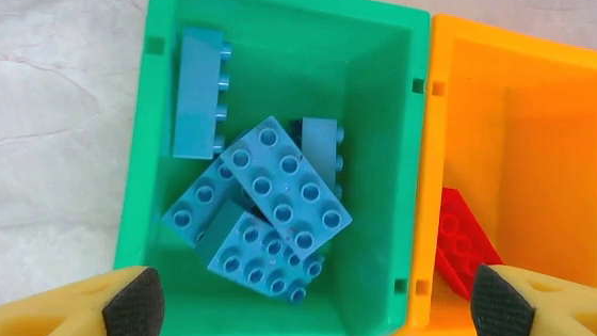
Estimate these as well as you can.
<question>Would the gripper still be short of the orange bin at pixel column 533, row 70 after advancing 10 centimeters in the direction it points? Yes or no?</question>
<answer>Yes</answer>
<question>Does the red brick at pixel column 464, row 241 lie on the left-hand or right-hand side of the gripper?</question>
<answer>right</answer>
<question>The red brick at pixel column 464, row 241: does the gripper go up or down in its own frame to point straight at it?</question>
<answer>down</answer>
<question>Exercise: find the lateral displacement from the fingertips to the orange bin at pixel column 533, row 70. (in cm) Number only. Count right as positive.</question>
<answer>12.6</answer>
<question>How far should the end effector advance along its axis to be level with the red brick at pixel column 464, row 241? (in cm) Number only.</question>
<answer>13.3</answer>
